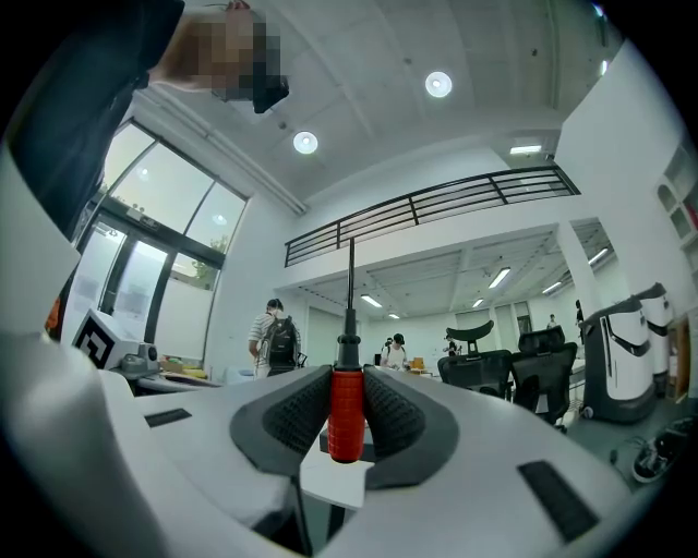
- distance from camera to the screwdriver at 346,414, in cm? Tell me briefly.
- Estimated at 8cm.
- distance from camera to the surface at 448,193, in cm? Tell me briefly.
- Estimated at 230cm.
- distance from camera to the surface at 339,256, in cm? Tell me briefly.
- Estimated at 281cm.
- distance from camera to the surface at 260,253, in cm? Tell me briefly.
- Estimated at 321cm.
